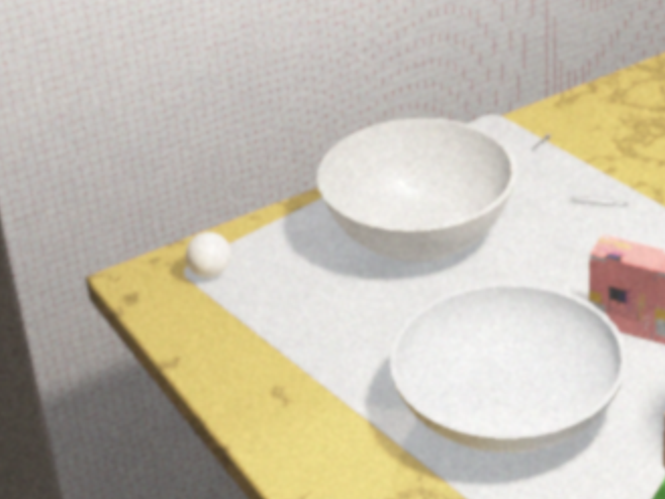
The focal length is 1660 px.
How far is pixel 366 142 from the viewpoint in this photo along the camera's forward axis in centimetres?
154.9

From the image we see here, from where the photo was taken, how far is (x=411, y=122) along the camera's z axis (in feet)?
5.095

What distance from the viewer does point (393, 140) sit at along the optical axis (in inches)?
61.33

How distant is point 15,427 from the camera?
2.449 m

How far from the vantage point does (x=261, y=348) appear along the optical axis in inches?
55.63

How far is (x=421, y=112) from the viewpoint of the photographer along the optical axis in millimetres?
1898

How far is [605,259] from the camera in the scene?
1.352 m
